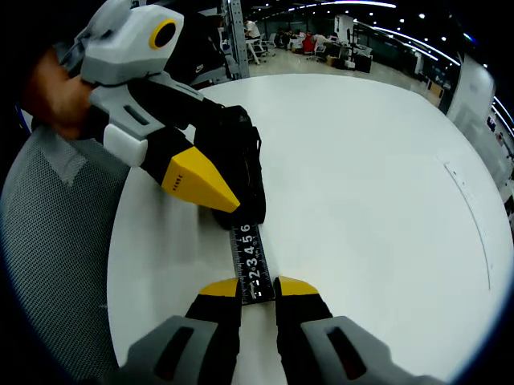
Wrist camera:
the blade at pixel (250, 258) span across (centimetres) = 2
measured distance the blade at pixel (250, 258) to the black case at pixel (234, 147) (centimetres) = 8
